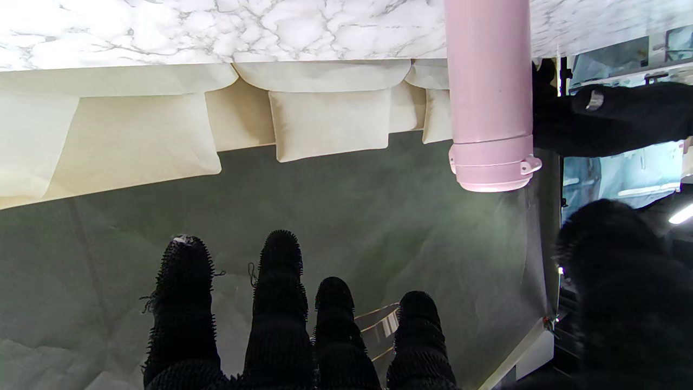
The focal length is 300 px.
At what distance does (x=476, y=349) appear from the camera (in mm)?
1075

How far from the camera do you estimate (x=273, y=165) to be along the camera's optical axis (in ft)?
2.104

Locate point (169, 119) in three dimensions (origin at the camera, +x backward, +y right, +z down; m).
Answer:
(-0.515, -0.297, -0.138)

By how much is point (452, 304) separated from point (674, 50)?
229.8 centimetres

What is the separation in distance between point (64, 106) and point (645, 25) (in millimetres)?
1033

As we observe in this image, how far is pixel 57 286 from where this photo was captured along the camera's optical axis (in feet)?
1.455

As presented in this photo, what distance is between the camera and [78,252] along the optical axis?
0.456 metres

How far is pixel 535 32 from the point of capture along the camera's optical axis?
51.0cm

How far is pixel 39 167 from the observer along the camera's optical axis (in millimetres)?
419

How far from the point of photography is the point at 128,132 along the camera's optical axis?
48.1 cm

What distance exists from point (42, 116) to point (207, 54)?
26.1 cm

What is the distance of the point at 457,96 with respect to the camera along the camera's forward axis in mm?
258

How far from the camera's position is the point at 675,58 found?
5.920 ft

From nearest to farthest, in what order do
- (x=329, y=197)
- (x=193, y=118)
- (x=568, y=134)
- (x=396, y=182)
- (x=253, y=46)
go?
(x=568, y=134) < (x=253, y=46) < (x=193, y=118) < (x=329, y=197) < (x=396, y=182)

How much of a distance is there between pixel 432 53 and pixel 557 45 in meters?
0.316

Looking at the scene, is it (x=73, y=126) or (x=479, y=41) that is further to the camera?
(x=73, y=126)

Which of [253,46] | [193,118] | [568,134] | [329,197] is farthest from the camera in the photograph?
[329,197]

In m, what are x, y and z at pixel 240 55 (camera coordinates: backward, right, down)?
(-0.410, -0.138, -0.199)

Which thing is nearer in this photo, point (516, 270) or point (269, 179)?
point (269, 179)

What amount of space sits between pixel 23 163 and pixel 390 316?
81.8cm

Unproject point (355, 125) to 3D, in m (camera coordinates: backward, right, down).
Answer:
(-0.730, 0.042, -0.181)

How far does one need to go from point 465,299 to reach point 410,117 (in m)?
0.665
